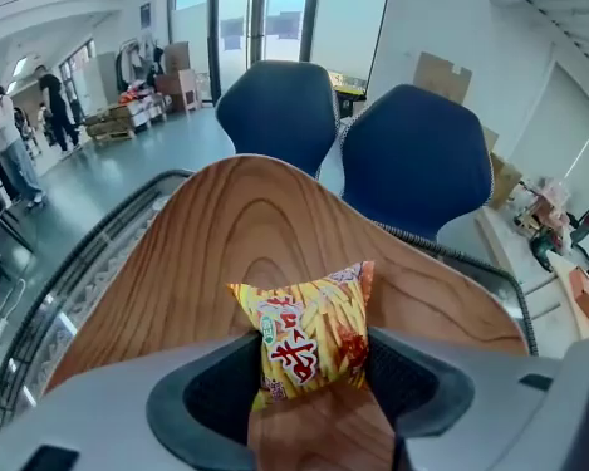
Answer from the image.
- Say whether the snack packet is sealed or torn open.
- The snack packet looks sealed.
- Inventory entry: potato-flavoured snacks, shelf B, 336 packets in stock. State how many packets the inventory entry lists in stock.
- The entry lists 336 packets in stock.
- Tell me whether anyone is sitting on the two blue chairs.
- No, both blue chairs are empty.
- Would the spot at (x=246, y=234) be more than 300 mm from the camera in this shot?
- No
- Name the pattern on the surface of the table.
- Curved wood grain
